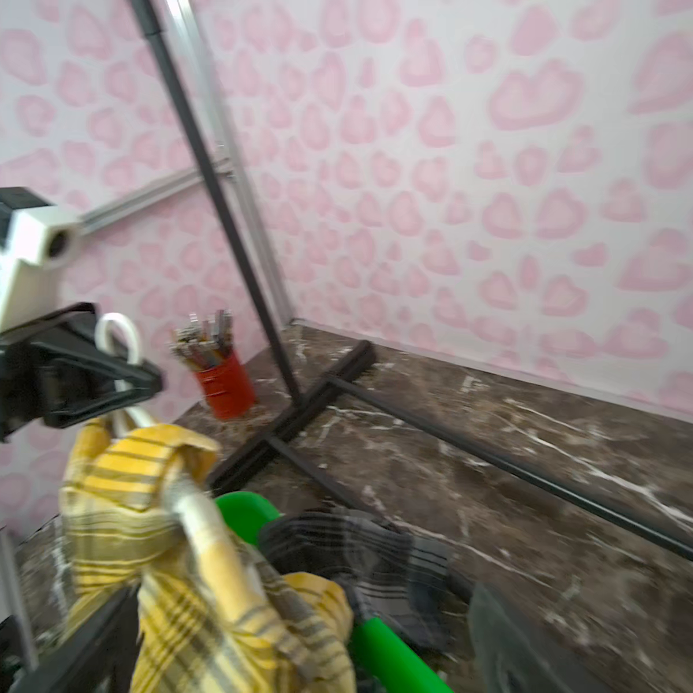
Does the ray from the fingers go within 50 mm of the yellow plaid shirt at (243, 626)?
No.
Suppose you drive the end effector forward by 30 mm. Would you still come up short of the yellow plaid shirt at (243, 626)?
Yes.
